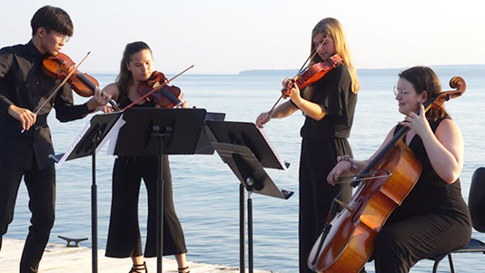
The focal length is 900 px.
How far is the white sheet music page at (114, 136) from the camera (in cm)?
400.4
